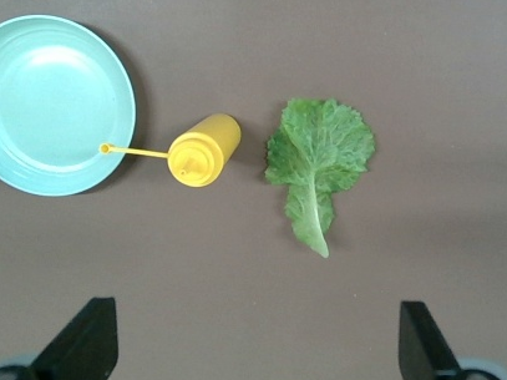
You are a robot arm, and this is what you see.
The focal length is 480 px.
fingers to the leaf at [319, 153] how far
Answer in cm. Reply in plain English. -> The distance from the fingertips to the leaf at [319, 153] is 36.9 cm.
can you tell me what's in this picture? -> a turquoise plate, a yellow squeeze bottle and a green lettuce leaf sit on a brownish-grey surface, with two dark gripper fingers at the bottom edge.
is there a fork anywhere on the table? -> no, there's no fork in view.
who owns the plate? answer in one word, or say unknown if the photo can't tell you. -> unknown
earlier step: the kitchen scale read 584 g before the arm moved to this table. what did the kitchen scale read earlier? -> 584 g
